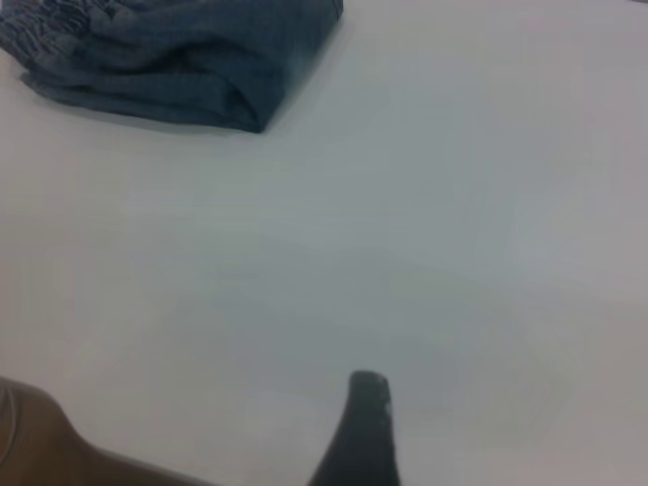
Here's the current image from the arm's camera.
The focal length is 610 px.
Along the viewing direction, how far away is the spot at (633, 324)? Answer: That's 44.9 cm.
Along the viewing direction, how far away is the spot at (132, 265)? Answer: That's 48.5 cm.
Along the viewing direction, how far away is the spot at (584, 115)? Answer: That's 56.0 cm.
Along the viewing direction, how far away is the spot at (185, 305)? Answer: That's 46.6 cm.
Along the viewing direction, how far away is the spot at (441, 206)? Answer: That's 51.2 cm.
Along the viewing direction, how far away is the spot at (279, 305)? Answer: That's 46.5 cm.
